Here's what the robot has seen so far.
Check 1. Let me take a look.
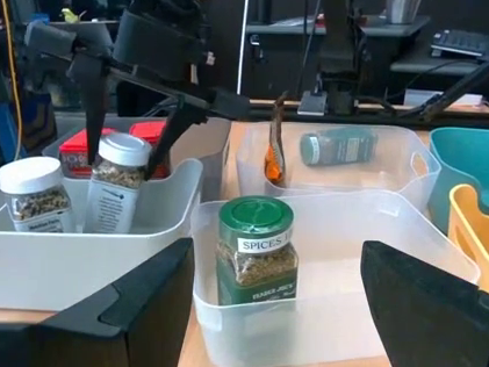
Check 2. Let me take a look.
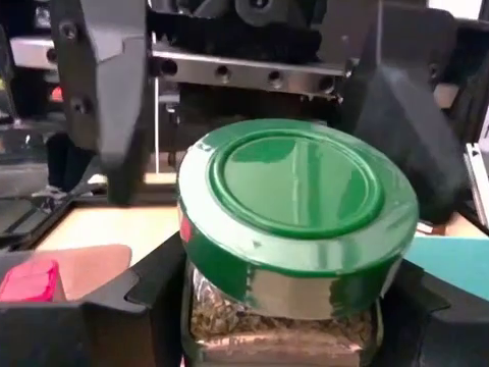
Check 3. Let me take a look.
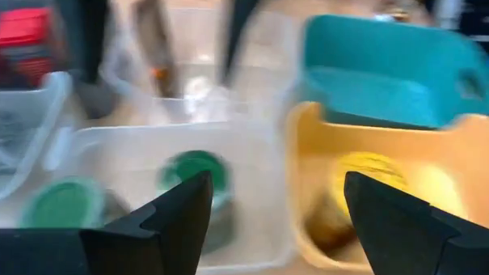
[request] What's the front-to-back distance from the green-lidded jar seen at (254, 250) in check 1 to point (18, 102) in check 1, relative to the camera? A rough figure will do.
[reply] 2056 millimeters
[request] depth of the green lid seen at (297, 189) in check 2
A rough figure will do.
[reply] 67 millimeters
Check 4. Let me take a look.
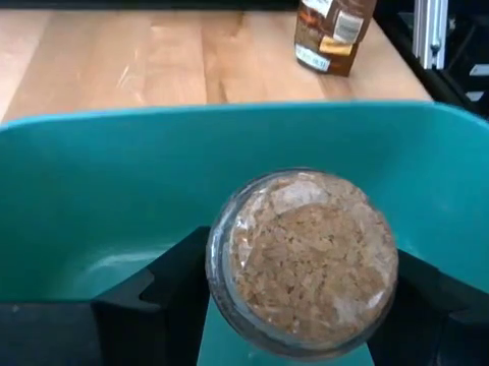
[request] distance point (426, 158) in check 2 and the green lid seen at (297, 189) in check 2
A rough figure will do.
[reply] 33 millimeters
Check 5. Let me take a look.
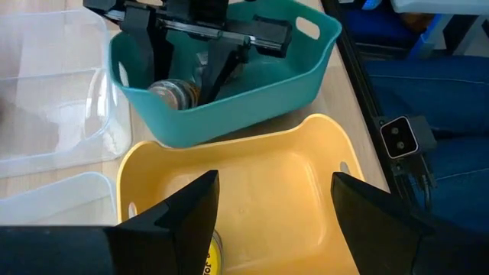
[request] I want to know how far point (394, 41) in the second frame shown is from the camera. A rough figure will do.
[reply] 110 millimeters
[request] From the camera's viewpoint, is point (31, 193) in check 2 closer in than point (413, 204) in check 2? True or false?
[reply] False
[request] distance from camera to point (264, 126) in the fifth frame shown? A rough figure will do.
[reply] 315 millimeters
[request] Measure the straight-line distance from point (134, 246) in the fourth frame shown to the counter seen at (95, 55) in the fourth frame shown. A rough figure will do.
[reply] 187 millimeters
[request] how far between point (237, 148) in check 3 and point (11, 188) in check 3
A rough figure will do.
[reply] 199 millimeters
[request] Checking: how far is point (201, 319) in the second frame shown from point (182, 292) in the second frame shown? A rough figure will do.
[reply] 11 millimeters
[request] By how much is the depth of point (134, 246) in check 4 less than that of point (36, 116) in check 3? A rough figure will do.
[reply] 107 millimeters
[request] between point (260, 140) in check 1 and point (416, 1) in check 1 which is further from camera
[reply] Point (416, 1) in check 1
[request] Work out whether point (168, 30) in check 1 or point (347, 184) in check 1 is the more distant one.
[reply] Point (347, 184) in check 1
